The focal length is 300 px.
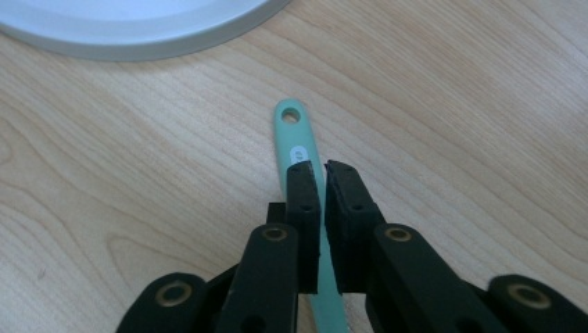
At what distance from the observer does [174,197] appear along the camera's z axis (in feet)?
0.407

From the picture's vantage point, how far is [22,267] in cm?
11.4

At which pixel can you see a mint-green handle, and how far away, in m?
(298, 143), 0.127 m

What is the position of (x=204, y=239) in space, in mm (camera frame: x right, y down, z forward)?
(-36, 30, 122)

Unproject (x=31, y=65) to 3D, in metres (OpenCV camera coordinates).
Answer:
(-0.114, -0.044, 0.130)

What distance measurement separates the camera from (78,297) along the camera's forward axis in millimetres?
114

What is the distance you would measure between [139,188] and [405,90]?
126 mm

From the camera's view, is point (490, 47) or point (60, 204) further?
point (490, 47)

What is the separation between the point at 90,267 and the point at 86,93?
7.3cm

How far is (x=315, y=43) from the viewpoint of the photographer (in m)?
0.144

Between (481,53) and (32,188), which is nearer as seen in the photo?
(32,188)

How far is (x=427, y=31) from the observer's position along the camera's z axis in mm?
150

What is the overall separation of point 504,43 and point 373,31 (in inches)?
2.66

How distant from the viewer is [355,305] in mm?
100

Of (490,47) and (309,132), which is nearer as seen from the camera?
(309,132)

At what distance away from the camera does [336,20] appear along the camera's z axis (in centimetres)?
14.7

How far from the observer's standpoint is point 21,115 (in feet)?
0.412

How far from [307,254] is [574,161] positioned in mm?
147
